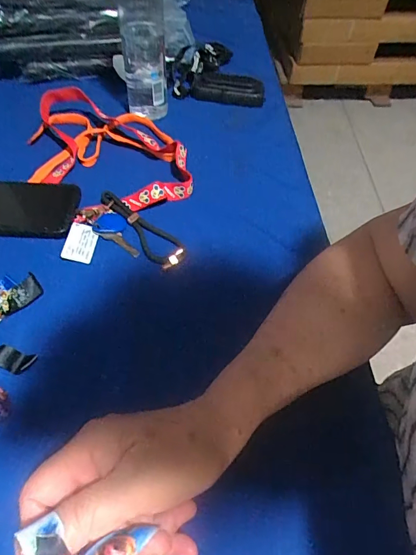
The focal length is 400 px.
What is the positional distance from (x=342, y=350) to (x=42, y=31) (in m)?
0.630

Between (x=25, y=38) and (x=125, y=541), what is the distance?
0.668 metres

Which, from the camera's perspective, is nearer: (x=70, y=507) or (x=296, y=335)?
(x=70, y=507)

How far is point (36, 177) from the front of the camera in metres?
0.501

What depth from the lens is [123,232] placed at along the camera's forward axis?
0.447 m

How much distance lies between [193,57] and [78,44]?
0.176 m

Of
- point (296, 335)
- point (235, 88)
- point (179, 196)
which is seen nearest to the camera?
point (296, 335)

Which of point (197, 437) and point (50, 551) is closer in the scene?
point (50, 551)

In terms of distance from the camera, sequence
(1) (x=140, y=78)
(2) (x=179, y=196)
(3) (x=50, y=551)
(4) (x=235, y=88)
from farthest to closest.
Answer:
(4) (x=235, y=88) → (1) (x=140, y=78) → (2) (x=179, y=196) → (3) (x=50, y=551)

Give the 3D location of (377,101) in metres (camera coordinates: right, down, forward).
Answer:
(0.927, -0.963, 2.206)

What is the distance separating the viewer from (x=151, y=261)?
0.425 m

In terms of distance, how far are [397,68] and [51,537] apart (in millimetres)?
2427

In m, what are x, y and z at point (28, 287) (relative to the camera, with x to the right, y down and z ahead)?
(-0.170, 0.010, 0.381)

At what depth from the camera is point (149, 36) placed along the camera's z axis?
52.1cm

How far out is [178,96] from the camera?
0.625m

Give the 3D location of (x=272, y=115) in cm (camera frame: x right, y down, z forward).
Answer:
(9.7, -24.4, 60.7)

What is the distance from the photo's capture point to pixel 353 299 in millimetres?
318

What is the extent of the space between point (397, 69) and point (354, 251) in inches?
84.97

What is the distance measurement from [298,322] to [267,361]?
4.4 cm

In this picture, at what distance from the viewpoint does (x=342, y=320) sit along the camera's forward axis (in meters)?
0.312

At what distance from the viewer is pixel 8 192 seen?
46.6 centimetres

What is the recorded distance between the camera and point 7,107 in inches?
25.96

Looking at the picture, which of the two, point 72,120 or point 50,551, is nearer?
point 50,551
